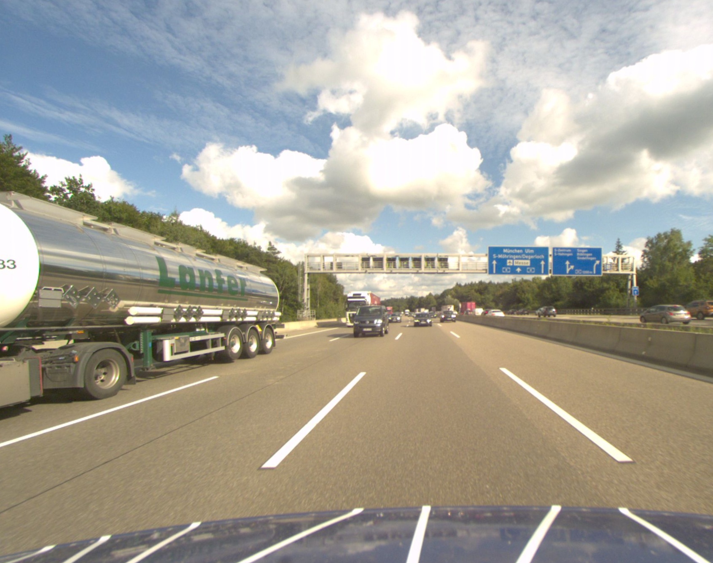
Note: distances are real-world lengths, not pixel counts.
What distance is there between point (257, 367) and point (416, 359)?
201 inches

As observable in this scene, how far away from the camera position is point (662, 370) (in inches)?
315

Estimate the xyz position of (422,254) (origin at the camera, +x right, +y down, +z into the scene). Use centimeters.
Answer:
(977, -376, 5390)

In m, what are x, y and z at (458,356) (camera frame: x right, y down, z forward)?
(3.63, 2.60, 12.85)

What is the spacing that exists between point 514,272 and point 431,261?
39.1 feet

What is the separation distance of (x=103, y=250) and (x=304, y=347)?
11.5 m

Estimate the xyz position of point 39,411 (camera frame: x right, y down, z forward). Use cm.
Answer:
(-581, 249, 831)

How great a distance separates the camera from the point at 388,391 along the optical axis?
778 cm

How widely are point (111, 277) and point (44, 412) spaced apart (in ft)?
8.95

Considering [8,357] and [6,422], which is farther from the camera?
[8,357]

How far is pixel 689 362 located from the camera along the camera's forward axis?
7.58m

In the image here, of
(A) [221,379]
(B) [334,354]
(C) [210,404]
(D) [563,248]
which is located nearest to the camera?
(C) [210,404]

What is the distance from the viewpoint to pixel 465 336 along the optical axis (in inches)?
868

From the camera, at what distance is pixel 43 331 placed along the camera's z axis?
8.08m

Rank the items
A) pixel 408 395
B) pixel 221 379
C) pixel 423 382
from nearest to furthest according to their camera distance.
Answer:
pixel 408 395 < pixel 423 382 < pixel 221 379

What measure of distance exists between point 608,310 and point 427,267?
2905cm

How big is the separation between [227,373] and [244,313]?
324cm

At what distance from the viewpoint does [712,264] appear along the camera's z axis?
44432mm

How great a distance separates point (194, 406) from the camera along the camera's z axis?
773cm

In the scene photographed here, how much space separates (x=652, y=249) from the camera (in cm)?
6551

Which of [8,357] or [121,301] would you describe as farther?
[121,301]

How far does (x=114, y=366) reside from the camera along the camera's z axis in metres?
8.63

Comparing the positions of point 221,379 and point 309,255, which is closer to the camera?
point 221,379
